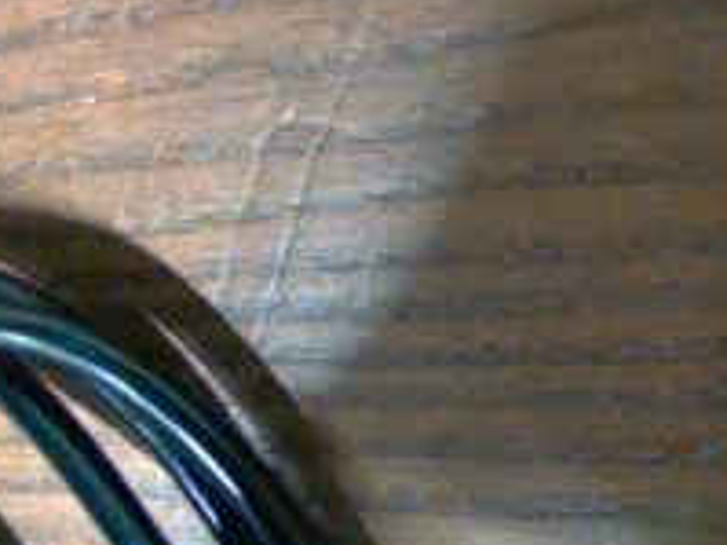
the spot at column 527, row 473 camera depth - 9.4 centimetres
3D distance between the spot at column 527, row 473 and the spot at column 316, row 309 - 2.2 centimetres
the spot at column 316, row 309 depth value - 9.9 centimetres
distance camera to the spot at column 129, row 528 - 10.6 centimetres
